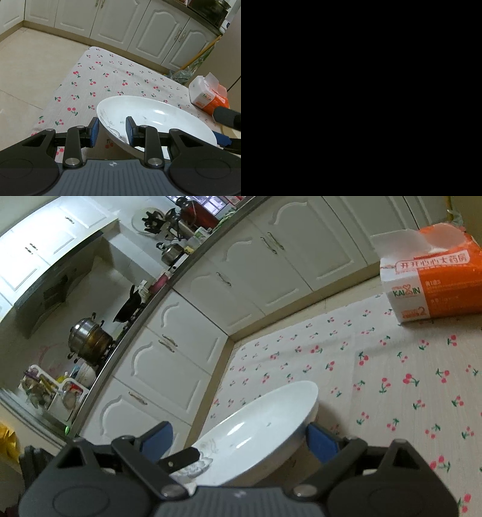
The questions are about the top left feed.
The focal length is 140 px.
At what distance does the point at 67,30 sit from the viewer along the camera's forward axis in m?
1.207

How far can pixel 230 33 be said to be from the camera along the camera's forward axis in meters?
0.653

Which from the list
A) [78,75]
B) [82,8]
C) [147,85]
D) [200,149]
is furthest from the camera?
[82,8]

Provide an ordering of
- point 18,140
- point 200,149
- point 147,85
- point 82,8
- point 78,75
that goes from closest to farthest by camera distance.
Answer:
1. point 200,149
2. point 78,75
3. point 147,85
4. point 18,140
5. point 82,8

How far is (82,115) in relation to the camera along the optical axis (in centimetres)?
23.6

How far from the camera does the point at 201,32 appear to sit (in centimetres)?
112.4

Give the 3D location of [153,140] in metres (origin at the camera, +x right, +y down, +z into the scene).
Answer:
(0.020, 0.026, 0.081)

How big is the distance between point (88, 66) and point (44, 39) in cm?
111.6

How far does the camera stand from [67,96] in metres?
0.246

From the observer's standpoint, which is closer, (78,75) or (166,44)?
(78,75)

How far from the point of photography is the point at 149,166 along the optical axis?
0.060 meters

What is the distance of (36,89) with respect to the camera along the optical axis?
77.9 centimetres

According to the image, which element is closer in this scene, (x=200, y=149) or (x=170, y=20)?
(x=200, y=149)

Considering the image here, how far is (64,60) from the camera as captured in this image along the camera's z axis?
3.381 feet

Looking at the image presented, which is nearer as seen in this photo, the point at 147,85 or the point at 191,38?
the point at 147,85

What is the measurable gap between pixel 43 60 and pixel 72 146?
42.52 inches

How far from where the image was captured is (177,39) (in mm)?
1233

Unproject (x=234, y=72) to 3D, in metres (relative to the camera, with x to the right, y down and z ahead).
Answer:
(0.659, -0.126, 0.598)

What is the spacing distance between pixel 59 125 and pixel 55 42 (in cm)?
117.8

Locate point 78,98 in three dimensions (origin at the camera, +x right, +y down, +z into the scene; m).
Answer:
(-0.078, 0.002, 0.252)

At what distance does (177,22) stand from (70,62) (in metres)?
1.044

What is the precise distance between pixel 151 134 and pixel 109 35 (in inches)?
53.86

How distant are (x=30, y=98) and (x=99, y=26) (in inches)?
36.57
